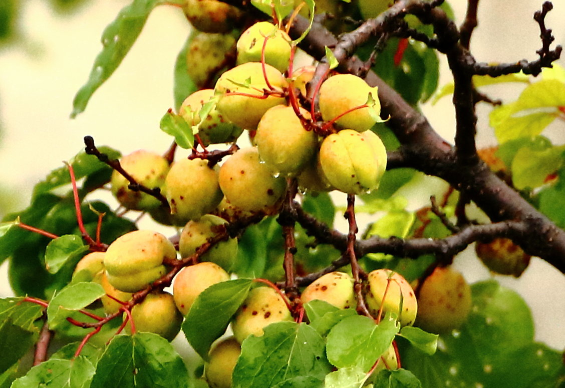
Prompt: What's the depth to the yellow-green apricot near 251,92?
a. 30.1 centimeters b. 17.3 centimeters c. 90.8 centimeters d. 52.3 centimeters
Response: d

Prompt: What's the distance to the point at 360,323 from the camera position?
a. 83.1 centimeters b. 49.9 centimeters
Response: b

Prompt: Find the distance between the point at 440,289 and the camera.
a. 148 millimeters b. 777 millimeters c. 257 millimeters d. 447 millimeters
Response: b

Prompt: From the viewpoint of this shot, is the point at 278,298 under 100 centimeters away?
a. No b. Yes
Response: b

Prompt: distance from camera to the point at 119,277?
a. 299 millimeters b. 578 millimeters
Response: b

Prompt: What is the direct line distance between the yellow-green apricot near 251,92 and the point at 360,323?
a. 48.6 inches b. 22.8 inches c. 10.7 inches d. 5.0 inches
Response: d

